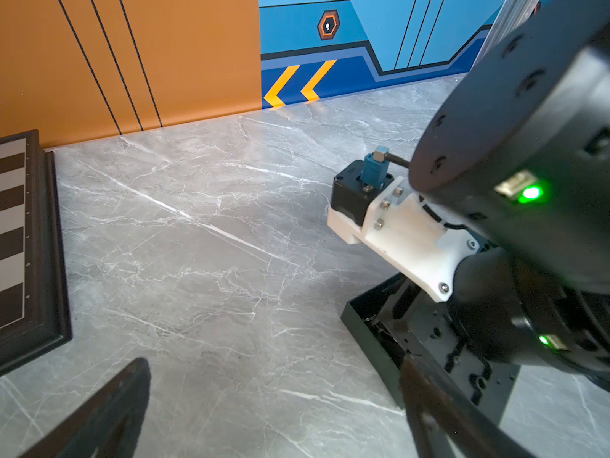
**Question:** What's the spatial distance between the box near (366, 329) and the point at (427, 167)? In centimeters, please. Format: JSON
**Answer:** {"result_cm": 15.5}

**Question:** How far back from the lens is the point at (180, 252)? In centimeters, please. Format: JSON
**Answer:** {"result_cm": 28.0}

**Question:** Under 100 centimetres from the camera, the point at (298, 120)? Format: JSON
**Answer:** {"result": true}

